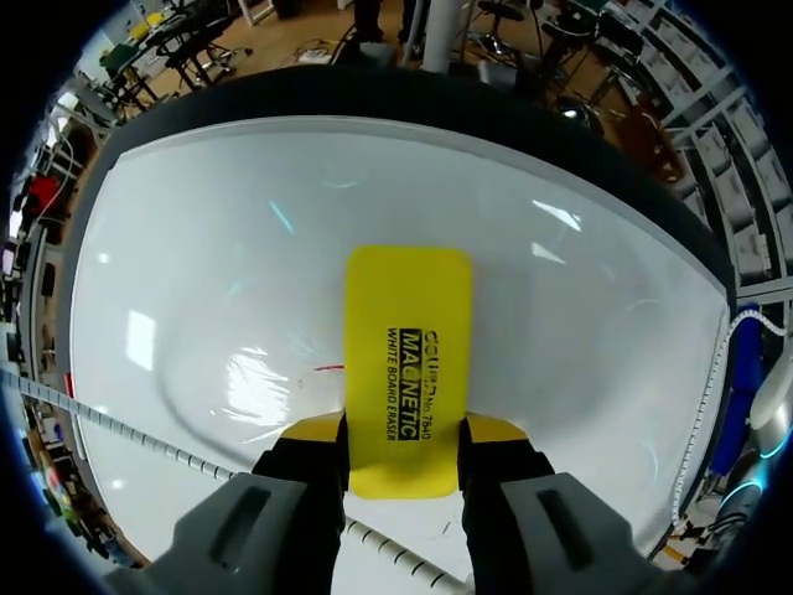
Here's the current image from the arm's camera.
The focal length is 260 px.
Width of the yellow eraser please. In centimeters, please.
4.3 centimeters

Can you tell how far the yellow eraser is from the camera (centimeters)?
8.9 centimeters

